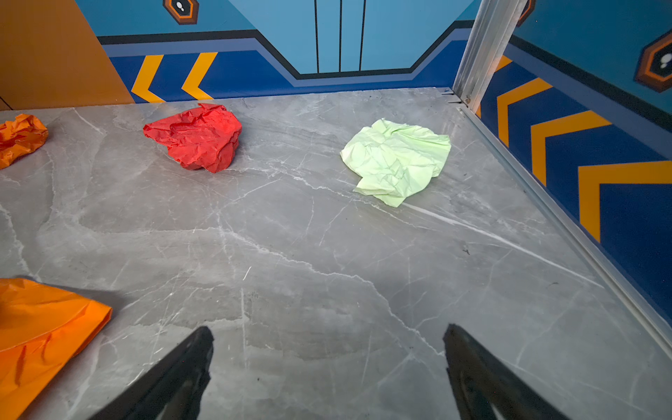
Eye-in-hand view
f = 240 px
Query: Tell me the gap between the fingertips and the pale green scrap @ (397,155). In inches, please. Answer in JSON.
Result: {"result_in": 8.2}
